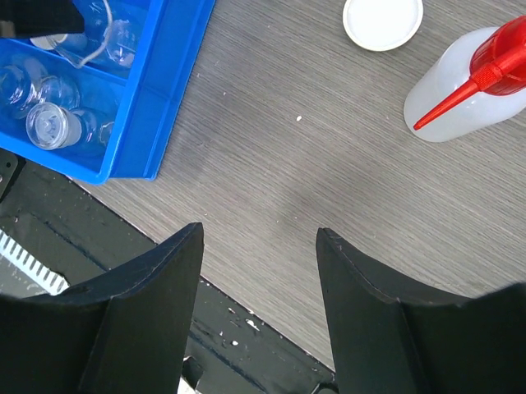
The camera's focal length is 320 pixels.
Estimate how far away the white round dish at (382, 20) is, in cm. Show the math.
Actual size ≈ 6.2 cm
Edge pixels: (343, 25), (419, 25)
Size in the image = 419 − 343 = 76 px
Distance = focal length × actual size ÷ size in the image = 320 × 6.2 ÷ 76 = 26.1 cm
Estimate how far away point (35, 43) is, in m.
0.315
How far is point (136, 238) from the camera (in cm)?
35.1
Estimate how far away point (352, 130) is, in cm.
30.4
